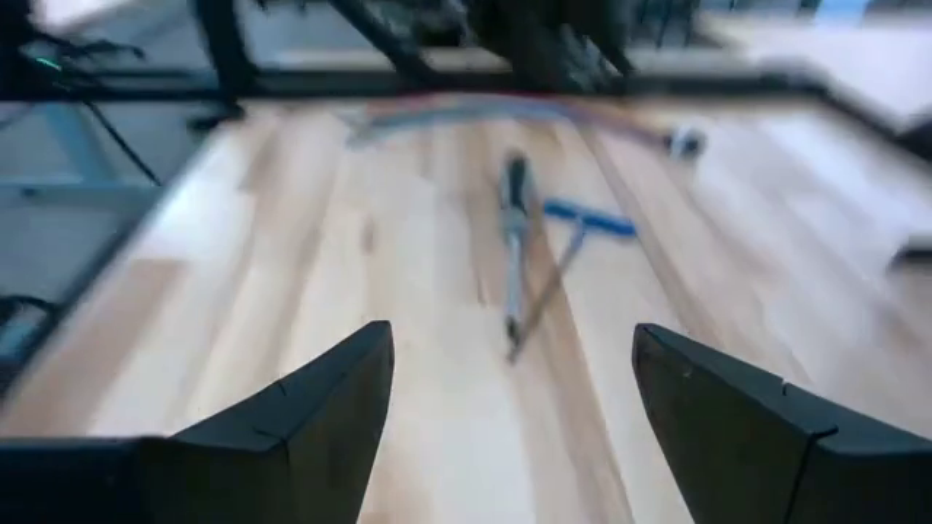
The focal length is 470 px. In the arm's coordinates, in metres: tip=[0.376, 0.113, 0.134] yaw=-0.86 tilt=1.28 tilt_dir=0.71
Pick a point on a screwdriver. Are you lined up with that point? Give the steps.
Screwdriver: at (513, 249)
Going straight down, the gripper lands: below the image
Offset right in the image ≈ 0.021 m
Offset up in the image ≈ 0.218 m
Image right, in the arm's axes = (cos(yaw), sin(yaw)) = (cos(-0.86), sin(-0.86)) = (0.652, -0.758)
Image up, in the arm's axes = (-sin(yaw), cos(yaw)) = (0.758, 0.652)
Move = offset right * image right + offset up * image up = 0.021 * (0.652, -0.758) + 0.218 * (0.758, 0.652) = (0.179, 0.126) m
New position = tip + move = (0.376, 0.113) + (0.179, 0.126) = (0.555, 0.239) m
Length of the move = sqrt(0.179^2 + 0.126^2) = 0.219 m
Lined up (within 0.02 m)? 0.219 >= 0.02, so no
